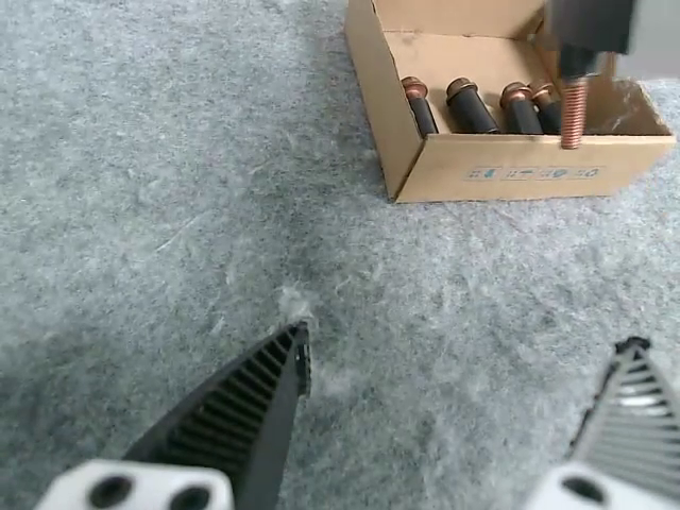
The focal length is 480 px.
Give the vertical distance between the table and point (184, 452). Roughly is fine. Approximately 5 in.
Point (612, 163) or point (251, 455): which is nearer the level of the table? Point (612, 163).
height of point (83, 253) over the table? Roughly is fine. Approximately 0 in.
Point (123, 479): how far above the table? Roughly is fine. Approximately 5 in.
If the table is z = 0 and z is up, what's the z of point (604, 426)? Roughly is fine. Approximately 5 in.
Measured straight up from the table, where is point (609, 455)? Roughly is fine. Approximately 5 in.
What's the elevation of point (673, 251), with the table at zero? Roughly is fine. Approximately 0 in.
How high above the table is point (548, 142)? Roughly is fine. Approximately 2 in.
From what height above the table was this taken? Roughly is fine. Approximately 8 in.
